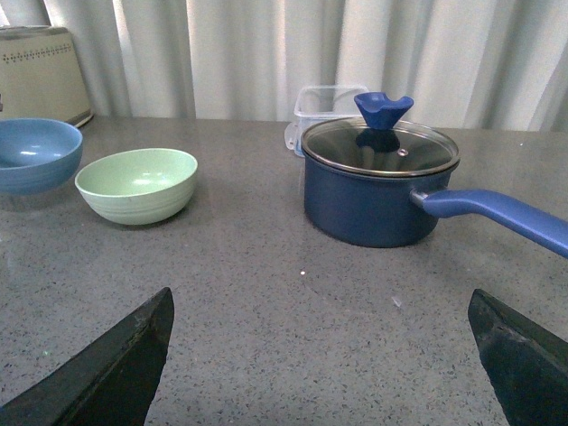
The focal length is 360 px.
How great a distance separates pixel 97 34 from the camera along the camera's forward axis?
73.6cm

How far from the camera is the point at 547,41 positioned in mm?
645

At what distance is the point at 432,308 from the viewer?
0.993ft

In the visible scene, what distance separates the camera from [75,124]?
2.420 feet

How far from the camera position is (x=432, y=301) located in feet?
1.01

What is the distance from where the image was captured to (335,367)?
9.98 inches

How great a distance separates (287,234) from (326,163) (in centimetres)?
9.3

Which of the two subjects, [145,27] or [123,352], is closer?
[123,352]

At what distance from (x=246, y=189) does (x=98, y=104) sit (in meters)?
0.51

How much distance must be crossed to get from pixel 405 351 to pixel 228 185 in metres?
0.33

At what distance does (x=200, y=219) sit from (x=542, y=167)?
0.53 meters

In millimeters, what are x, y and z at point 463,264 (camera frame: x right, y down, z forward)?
(178, 51, 353)

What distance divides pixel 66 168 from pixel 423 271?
15.97 inches

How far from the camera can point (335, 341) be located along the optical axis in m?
0.27

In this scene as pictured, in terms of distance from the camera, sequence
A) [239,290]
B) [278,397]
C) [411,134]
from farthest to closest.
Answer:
[411,134] > [239,290] > [278,397]

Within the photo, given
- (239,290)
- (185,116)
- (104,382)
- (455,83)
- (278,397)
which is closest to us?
(104,382)

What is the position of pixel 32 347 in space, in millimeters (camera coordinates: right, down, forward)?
(-191, 102, 269)

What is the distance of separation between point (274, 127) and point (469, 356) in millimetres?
567

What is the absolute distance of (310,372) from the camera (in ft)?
0.82

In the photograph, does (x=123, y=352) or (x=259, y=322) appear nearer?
(x=123, y=352)

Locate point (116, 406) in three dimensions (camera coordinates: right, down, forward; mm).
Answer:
(-34, 39, 72)

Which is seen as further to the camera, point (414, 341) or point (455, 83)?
point (455, 83)

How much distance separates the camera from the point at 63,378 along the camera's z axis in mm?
65
